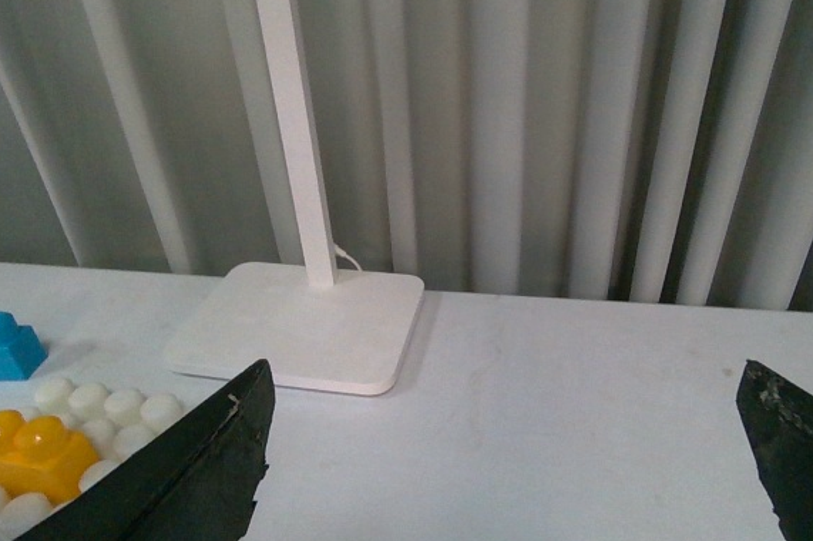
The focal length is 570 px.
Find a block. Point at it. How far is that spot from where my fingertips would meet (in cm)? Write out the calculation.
Where the fingertips would meet: pixel (493, 374), depth: about 10.0 cm
Block: pixel (19, 353), depth: about 45.0 cm
Forward = object depth - fingertip depth = 45.0 - 10.0 = 35.0 cm
Right of the fingertips: about -35.2 cm
Down from the fingertips: about 6.3 cm
Total distance = sqrt(forward^2 + right^2 + down^2) = sqrt(35.0^2 + (-35.2)^2 + 6.3^2) = 50.0 cm
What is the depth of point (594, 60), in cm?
48.8
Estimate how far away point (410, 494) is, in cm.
36.9
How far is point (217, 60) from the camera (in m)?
0.55
